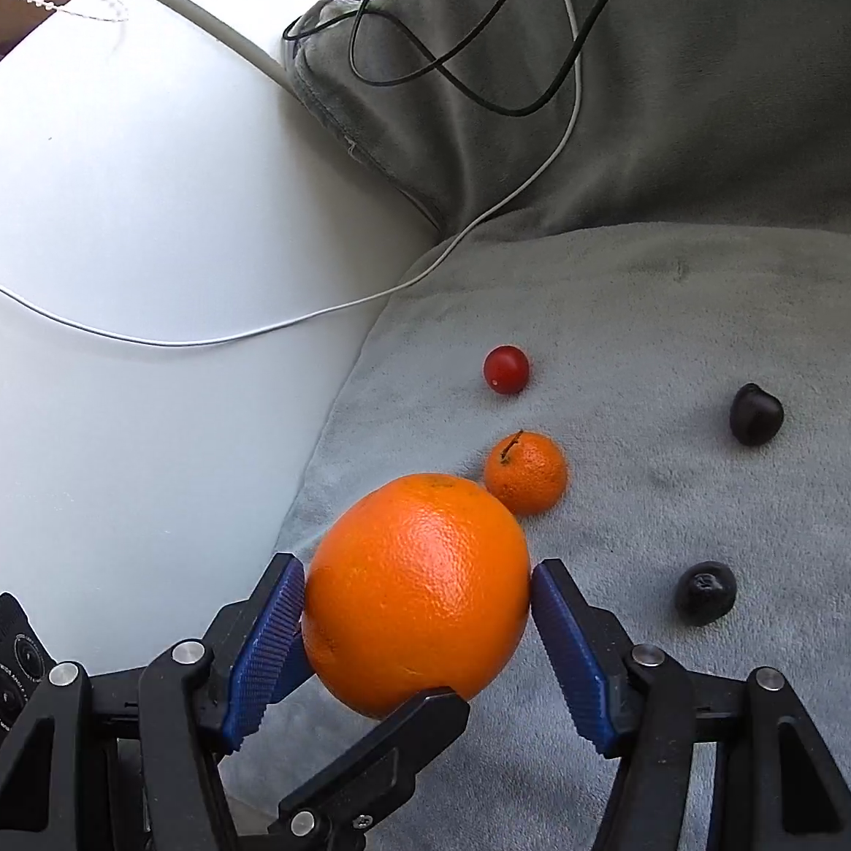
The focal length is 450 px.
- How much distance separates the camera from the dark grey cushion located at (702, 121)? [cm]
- 14.8 cm
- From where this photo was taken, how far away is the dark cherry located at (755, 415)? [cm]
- 13.2 cm
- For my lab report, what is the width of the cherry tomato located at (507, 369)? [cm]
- 2.6 cm
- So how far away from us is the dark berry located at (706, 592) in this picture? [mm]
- 121 mm
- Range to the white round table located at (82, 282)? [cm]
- 20.7 cm
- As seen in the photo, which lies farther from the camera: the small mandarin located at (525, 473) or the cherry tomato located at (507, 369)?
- the cherry tomato
